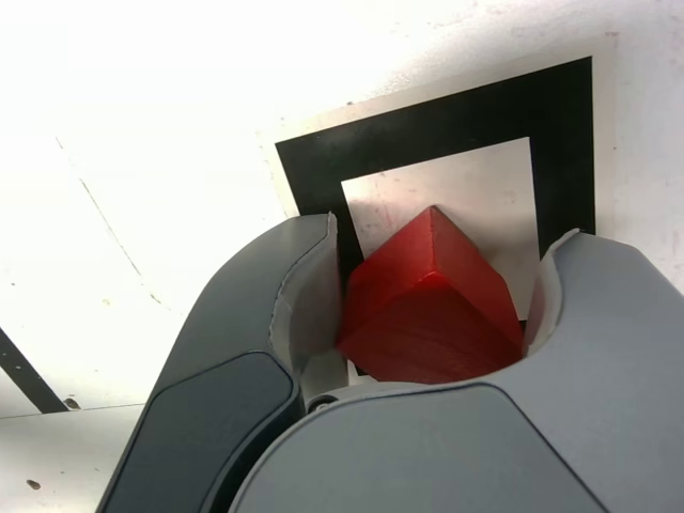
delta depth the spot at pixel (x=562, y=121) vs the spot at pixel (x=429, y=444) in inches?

2.8

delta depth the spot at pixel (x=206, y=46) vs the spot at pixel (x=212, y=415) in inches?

2.5

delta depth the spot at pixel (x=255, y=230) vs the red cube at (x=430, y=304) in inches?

2.0

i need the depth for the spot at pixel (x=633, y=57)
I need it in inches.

4.5

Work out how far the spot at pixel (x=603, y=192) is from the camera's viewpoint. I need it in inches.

5.2

